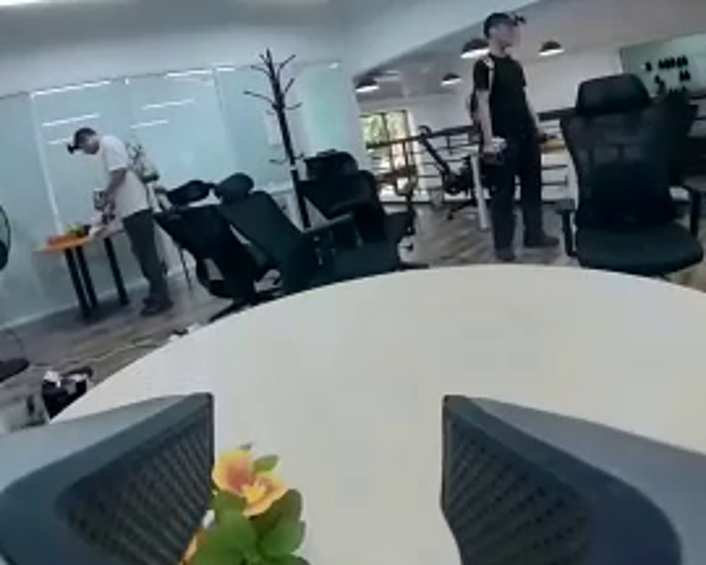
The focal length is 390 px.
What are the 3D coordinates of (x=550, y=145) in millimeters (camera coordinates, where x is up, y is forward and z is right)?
(1102, 3007, 1677)

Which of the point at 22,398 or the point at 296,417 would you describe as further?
the point at 22,398

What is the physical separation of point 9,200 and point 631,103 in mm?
5174

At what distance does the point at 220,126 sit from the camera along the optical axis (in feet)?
14.619

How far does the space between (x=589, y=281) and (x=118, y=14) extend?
5073 millimetres

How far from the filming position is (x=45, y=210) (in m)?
3.504

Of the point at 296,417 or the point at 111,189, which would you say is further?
the point at 111,189

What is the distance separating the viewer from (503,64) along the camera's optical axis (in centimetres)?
242.7

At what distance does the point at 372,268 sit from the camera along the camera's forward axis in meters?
1.921

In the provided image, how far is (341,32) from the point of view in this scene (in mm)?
5149

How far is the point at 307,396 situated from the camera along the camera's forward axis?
0.557 m

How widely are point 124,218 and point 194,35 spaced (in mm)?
2537

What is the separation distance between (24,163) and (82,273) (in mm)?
1342

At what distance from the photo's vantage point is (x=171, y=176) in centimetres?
423.3

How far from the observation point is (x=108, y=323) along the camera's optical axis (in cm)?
319.6

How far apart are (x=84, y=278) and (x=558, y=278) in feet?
13.936

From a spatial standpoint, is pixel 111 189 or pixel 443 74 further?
pixel 443 74

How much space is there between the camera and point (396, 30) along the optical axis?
14.710ft

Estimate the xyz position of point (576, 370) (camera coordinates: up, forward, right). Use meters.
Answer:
(-0.123, 0.494, 0.293)

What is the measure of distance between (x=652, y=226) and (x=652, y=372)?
1.506 metres

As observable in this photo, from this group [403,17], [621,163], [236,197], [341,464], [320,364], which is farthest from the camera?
[403,17]

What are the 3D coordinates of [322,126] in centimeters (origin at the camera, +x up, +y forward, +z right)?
(217.7, 525.1, -41.7)

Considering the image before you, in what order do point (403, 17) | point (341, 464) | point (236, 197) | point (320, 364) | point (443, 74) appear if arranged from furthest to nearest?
1. point (443, 74)
2. point (403, 17)
3. point (236, 197)
4. point (320, 364)
5. point (341, 464)
